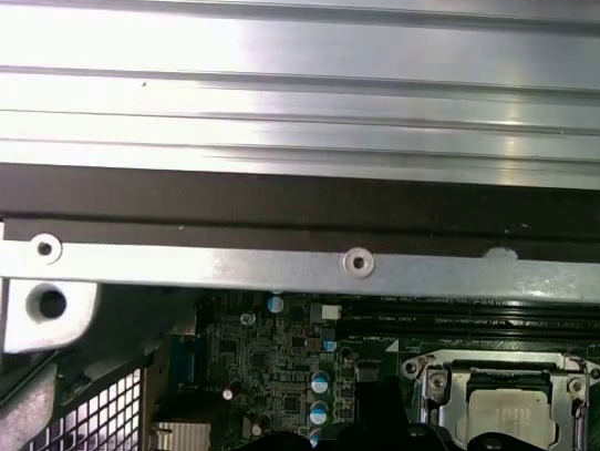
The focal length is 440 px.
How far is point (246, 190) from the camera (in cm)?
6.9
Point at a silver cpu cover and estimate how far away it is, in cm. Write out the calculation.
Position in the image: (523, 395)
Endpoints: (416, 389), (587, 409)
Apparent size = sqrt((587 - 416)**2 + (409 - 389)**2) = 172 px
True size ~ 8.5 cm
Depth = focal length * true size / apparent size = 440 * 8.5 / 172 = 21.7 cm
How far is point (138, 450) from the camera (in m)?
0.178
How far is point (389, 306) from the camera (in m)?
0.216
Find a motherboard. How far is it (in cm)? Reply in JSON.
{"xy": [281, 358], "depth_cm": 21.7}
